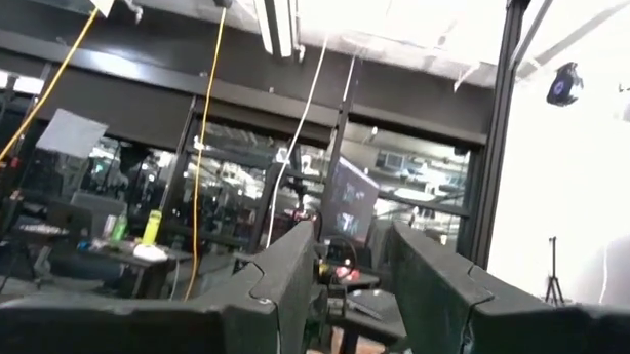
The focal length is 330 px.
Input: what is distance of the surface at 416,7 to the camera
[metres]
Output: 2.95
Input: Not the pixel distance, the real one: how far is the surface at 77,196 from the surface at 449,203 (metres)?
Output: 3.81
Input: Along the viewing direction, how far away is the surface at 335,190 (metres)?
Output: 1.33
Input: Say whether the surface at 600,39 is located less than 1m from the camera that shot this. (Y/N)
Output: N
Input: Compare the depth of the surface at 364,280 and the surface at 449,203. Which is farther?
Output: surface at 449,203
